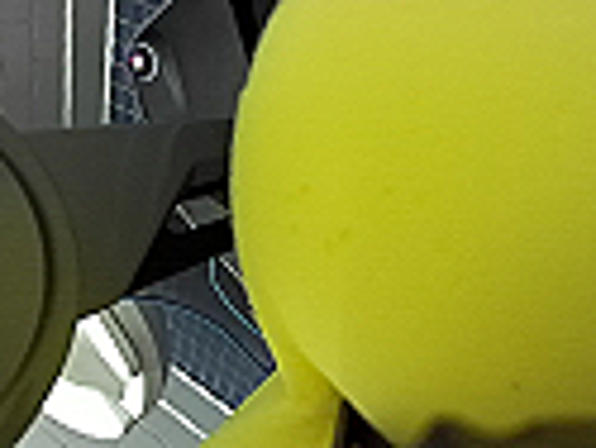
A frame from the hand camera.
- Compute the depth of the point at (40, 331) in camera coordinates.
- Roughly 12.4 cm.
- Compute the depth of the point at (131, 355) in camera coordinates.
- Roughly 65.8 cm.
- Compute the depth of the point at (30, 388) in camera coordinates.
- Roughly 12.2 cm.
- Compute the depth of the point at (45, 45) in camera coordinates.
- Roughly 104.5 cm.
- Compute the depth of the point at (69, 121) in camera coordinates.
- Roughly 114.7 cm.
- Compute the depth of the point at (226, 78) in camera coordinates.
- Roughly 55.6 cm.
